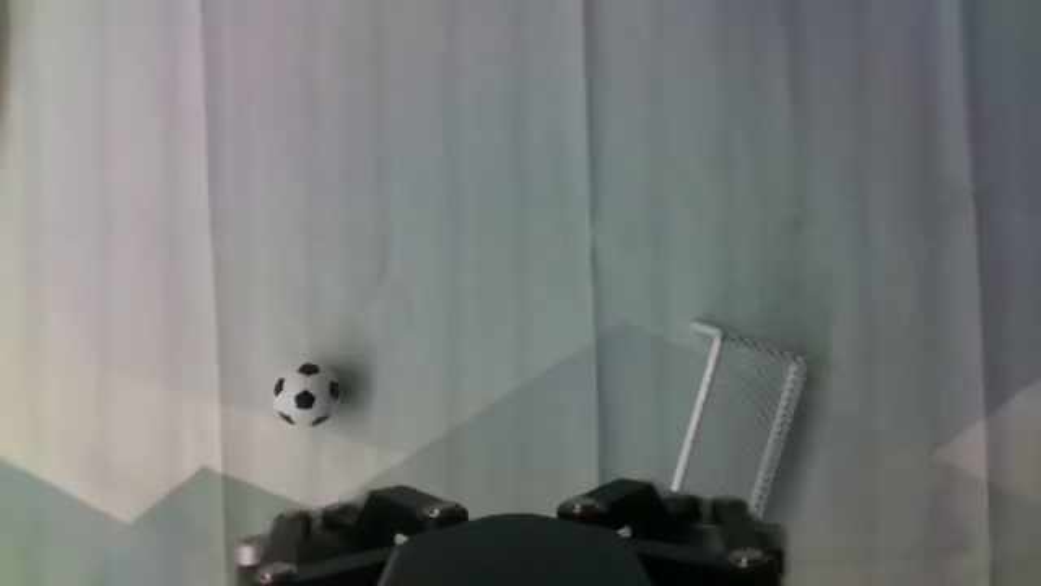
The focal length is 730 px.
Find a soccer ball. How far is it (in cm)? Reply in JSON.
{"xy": [304, 389], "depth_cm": 39.0}
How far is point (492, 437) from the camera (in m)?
0.42
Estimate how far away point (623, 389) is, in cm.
42.5
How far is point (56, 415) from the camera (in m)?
0.42
